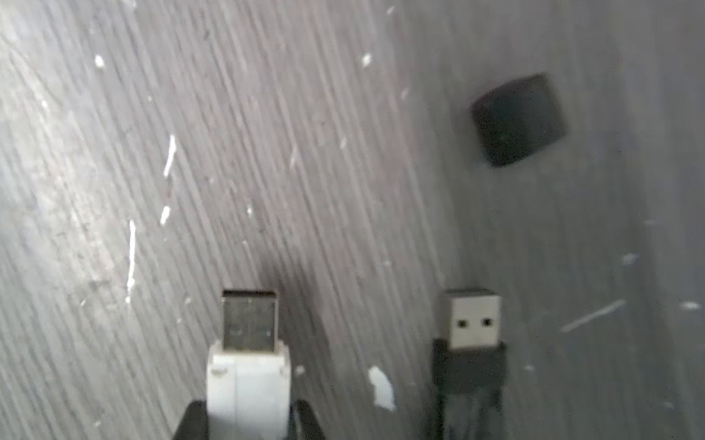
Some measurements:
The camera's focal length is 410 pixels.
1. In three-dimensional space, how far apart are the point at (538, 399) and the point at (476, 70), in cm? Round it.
I get 8 cm.
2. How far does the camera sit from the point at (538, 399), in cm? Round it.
12 cm, roughly.
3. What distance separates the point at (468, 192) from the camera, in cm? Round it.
Somewhere near 11 cm.
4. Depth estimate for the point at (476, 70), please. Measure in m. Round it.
I'd say 0.10 m.
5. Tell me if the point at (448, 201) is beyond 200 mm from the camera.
No.
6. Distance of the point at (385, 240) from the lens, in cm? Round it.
10 cm or so.
